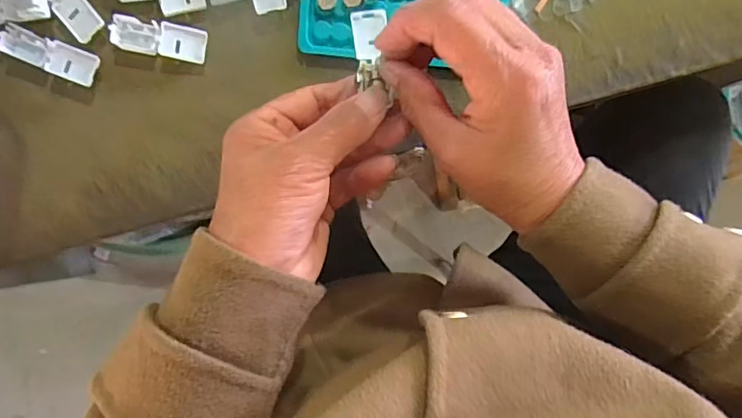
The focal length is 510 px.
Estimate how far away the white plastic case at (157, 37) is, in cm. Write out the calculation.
Endpoints: (108, 29), (207, 48)
Actual size ≈ 6.1 cm
Size in pixels = √((207 − 108)² + (48 − 29)²) = 101 px
Distance from the camera = focal length × actual size / size in pixels = 510 × 6.1 / 101 = 30.8 cm
